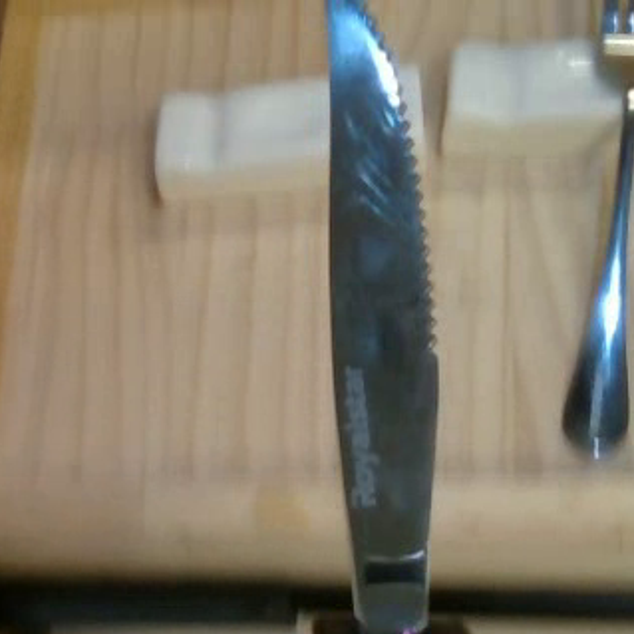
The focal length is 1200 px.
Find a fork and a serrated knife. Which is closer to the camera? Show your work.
Fork: at (603, 426), depth ≈ 41.3 cm
Serrated knife: at (382, 297), depth ≈ 15.7 cm
Compare the depths: 15.7 < 41.3
Answer: serrated knife
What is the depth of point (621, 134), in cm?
43.9
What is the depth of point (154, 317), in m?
0.467
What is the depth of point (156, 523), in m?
0.344
